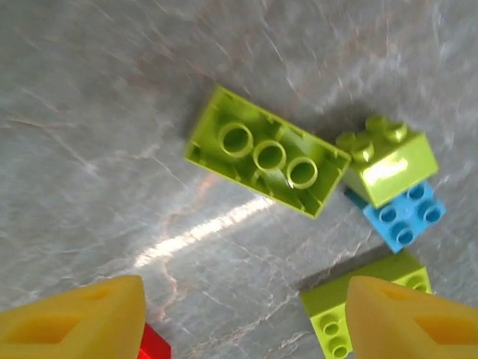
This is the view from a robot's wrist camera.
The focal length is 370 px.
Input: If a divider were set up midway between the long lime brick near (265, 152) and the small lime brick near (388, 160), which compartment would the small lime brick near (388, 160) end up in, from the camera's view: left or right?
Output: right
Input: Would nudging the light blue brick near (404, 213) leftward in the camera's view give it more room from the long lime brick near (265, 152)?
Output: no
Input: Does the small lime brick near (388, 160) come after or before the image centre in a right-to-left scan?
Output: before
Input: The light blue brick near (404, 213) gets reached by a sideways scan starting at the image centre if the scan goes which way, left or right?
Output: right
